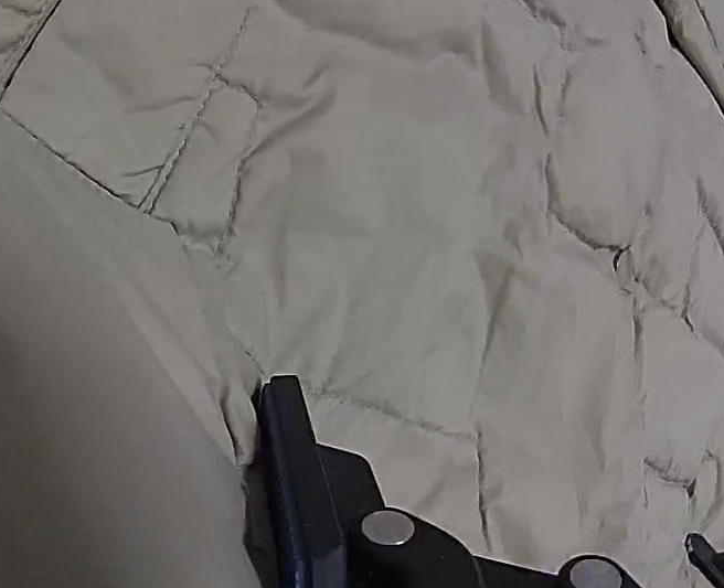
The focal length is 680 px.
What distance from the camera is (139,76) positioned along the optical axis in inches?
4.71

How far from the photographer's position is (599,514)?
9.14 inches

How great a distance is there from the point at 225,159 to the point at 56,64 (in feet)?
0.129

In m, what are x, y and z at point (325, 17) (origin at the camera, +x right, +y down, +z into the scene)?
(-0.007, -0.062, 0.145)

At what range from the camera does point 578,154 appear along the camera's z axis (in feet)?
0.700

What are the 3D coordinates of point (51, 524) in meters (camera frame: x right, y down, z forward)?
(-0.031, 0.025, 0.064)

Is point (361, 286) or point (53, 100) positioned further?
point (361, 286)

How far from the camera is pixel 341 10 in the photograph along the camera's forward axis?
0.479ft

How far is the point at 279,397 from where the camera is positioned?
0.347 feet

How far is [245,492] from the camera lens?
0.311ft

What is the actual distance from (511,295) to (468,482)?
5.4 centimetres

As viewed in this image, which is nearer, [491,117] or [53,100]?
[53,100]

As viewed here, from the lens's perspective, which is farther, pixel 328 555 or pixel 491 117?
pixel 491 117

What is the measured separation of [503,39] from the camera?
0.185 meters

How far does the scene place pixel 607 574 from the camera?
3.12 inches

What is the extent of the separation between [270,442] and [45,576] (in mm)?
41

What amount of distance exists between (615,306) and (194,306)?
0.170 m
